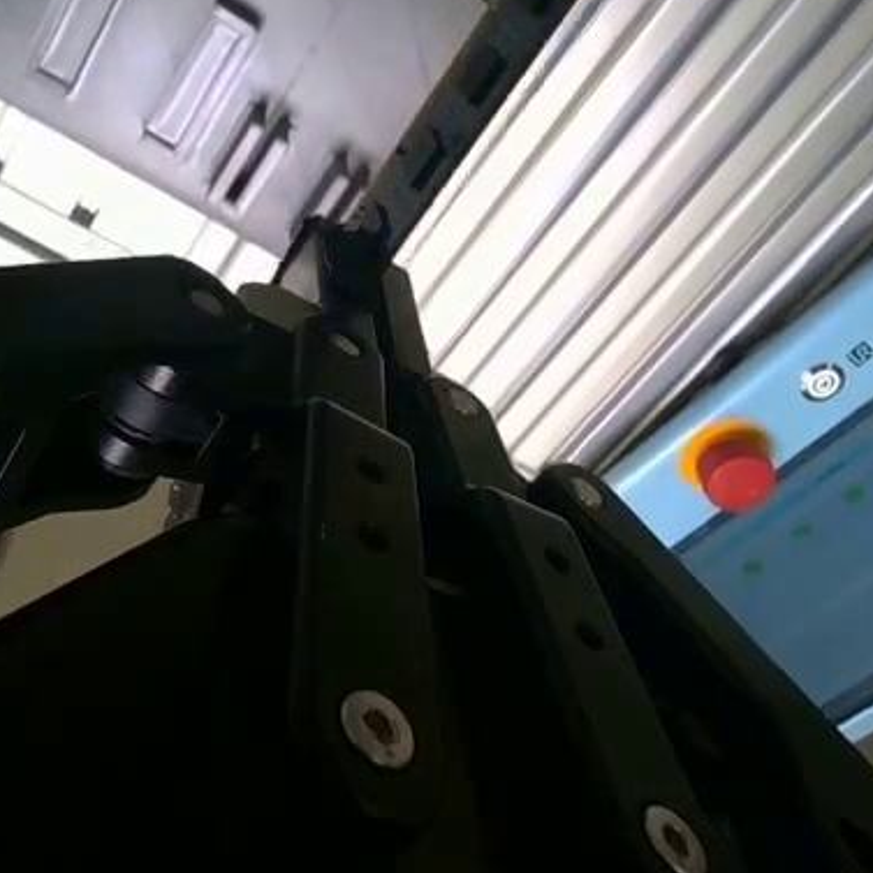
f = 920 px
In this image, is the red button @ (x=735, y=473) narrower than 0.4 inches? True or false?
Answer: false
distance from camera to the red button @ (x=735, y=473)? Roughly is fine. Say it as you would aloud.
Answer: fourteen inches
